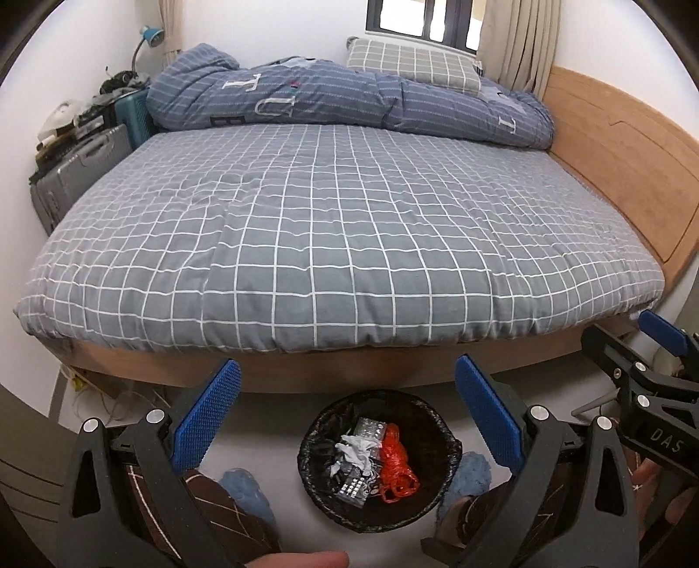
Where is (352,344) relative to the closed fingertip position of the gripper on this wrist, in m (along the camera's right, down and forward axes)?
(0.008, 0.034, 0.188)

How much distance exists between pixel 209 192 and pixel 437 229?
0.422m

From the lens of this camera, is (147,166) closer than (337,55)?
Yes

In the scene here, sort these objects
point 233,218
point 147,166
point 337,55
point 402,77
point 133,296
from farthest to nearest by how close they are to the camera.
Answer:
point 337,55 → point 402,77 → point 147,166 → point 233,218 → point 133,296

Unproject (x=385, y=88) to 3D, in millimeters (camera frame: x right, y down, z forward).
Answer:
(139, -714, 771)

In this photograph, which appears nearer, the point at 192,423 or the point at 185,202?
the point at 192,423

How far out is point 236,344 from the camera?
0.305m

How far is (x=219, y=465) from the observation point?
0.547 m

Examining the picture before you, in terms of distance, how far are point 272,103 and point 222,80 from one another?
0.282 meters

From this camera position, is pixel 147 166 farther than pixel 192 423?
Yes

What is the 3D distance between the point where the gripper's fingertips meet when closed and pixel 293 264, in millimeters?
216

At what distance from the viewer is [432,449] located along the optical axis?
1.471 feet

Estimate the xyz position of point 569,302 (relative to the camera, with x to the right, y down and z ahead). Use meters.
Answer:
(0.388, 0.027, 0.350)

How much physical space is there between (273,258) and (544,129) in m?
1.487

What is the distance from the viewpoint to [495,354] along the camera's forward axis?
0.442m

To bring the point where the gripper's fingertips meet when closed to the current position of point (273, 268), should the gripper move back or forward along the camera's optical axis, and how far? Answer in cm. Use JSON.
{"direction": "forward", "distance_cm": 18.9}

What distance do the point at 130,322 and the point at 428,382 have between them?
52.8 cm

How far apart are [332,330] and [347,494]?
0.387 meters

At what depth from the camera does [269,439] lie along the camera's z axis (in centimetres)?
61.8

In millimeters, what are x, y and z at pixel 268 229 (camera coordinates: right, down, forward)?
(-112, -83, 369)

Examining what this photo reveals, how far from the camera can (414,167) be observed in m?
0.604

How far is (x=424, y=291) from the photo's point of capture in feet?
1.061

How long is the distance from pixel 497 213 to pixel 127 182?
922 millimetres

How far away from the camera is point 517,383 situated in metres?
0.758

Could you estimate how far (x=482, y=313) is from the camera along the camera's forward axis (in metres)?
0.328

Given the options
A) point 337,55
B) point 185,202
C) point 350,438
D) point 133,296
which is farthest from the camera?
point 337,55

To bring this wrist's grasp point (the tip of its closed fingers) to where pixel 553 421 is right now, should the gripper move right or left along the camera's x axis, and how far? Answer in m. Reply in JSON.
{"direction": "right", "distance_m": 0.065}
